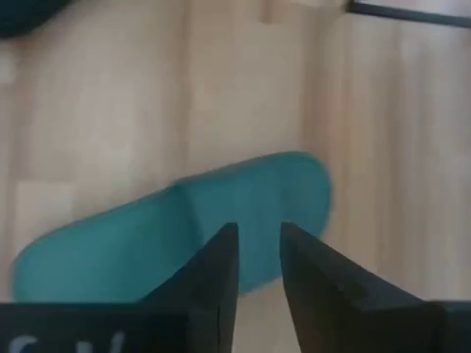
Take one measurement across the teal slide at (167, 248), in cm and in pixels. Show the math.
Physical size ≈ 25.6 cm
Edges: (13, 293), (329, 202)
Size in the image = √((329 - 13)² + (293 - 202)²) = 329 px
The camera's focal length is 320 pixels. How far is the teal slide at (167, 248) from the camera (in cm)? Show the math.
Depth = focal length × physical size / size in the image = 320 × 25.6 / 329 = 24.9 cm
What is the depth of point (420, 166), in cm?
34.2
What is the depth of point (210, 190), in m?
0.230
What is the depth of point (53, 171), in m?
0.258
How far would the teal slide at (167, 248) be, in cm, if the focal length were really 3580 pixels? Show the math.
Depth = focal length × physical size / size in the image = 3580 × 25.6 / 329 = 278.6 cm
